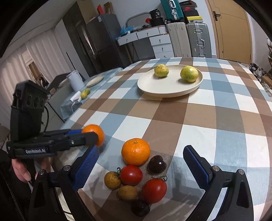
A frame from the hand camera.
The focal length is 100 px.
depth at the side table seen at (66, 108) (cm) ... 85.2
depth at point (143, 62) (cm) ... 57.9
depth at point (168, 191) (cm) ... 11.1
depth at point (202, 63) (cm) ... 36.0
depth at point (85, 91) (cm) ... 69.5
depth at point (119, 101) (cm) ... 31.0
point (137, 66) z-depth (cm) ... 54.4
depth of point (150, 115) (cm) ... 22.8
